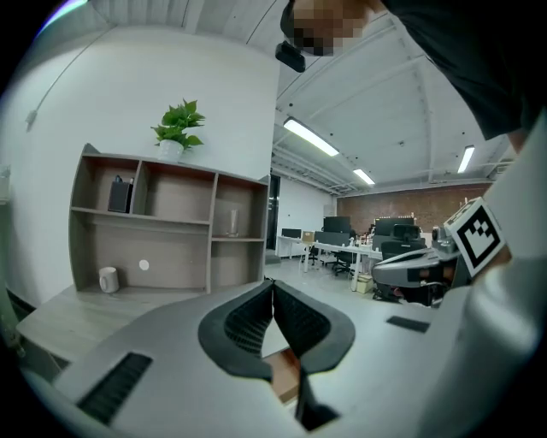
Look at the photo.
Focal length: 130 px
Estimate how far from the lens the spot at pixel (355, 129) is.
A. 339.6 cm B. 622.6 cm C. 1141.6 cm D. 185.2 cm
D
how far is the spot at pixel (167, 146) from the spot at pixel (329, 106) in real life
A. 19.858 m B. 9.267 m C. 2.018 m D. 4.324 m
C
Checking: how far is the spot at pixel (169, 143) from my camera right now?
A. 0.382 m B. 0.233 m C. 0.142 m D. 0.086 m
A
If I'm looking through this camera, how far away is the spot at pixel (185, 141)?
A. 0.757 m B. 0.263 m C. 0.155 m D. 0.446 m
D
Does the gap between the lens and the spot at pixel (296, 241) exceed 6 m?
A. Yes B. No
B
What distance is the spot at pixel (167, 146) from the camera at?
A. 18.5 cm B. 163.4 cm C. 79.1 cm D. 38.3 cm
D
